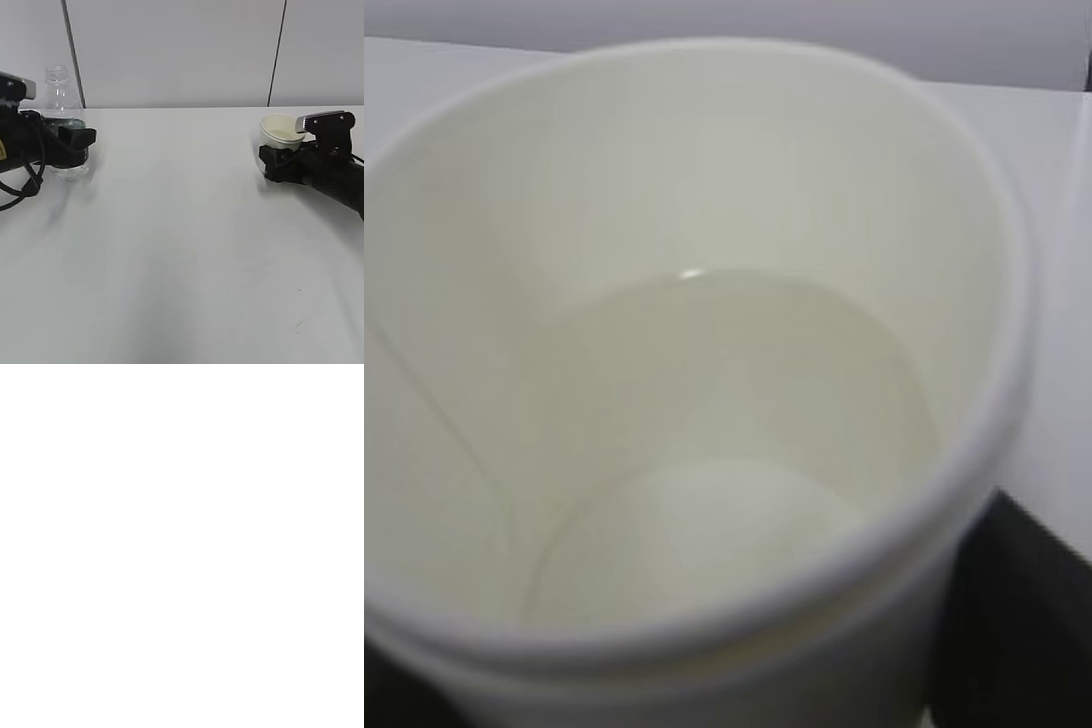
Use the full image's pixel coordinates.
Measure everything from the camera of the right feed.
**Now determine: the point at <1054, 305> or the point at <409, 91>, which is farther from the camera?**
the point at <409, 91>

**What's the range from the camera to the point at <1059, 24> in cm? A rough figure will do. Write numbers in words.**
twenty-seven centimetres

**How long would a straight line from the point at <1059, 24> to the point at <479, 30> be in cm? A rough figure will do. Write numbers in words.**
twenty-one centimetres

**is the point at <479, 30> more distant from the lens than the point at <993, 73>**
yes

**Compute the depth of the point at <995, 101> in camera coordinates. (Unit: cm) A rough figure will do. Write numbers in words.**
twenty-six centimetres

